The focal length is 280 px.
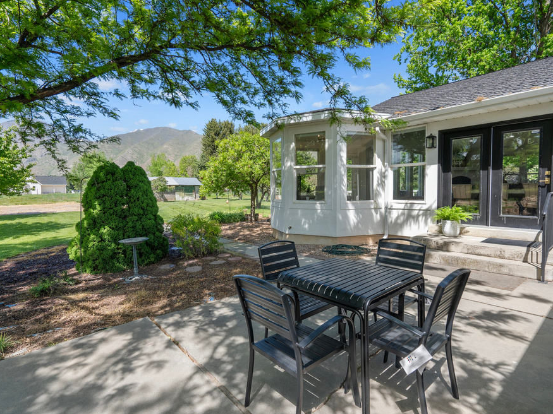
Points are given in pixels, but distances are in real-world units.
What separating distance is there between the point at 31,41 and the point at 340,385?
5.54m

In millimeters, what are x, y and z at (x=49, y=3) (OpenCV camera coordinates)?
(-3035, -2727, 3744)

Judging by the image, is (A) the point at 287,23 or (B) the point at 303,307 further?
(A) the point at 287,23

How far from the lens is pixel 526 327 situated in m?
3.07

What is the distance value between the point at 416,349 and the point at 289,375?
3.55ft

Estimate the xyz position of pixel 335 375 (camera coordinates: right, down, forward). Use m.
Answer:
(0.49, 1.39, 2.35)

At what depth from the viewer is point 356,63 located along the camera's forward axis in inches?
161

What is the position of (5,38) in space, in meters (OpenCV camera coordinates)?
(-3.27, -2.04, 3.38)

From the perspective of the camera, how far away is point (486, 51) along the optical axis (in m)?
15.0

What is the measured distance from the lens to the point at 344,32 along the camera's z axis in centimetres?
374

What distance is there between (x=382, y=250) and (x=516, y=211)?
4.23m

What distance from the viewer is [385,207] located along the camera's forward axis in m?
7.83

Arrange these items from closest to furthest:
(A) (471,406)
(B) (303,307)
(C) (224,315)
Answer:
1. (A) (471,406)
2. (B) (303,307)
3. (C) (224,315)

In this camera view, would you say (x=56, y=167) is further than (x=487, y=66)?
No

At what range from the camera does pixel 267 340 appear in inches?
85.0

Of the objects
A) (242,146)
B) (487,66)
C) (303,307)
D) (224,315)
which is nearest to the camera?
(303,307)

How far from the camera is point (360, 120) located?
5052 mm

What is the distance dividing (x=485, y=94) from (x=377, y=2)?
4051 millimetres

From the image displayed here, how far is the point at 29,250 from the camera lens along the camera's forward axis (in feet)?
27.9

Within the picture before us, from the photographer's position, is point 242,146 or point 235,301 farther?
point 242,146

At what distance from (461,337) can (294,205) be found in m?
5.45

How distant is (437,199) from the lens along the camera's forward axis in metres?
6.74

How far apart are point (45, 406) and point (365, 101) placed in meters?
4.83
